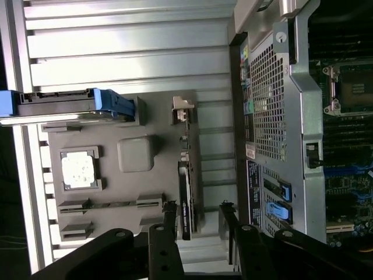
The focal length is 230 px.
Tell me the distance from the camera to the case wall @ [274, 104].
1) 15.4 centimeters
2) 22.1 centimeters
2) 22.1 centimeters
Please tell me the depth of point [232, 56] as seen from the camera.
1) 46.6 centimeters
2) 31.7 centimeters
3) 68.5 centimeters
2) 31.7 centimeters
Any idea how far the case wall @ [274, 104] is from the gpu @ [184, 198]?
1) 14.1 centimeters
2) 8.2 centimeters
1) 14.1 centimeters
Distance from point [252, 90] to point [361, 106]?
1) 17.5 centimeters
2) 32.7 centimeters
1) 17.5 centimeters
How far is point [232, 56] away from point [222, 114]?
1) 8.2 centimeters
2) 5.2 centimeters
1) 8.2 centimeters
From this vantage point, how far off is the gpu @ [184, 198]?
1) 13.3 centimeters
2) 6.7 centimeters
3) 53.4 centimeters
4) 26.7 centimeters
4) 26.7 centimeters
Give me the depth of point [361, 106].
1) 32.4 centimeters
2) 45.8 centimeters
1) 32.4 centimeters
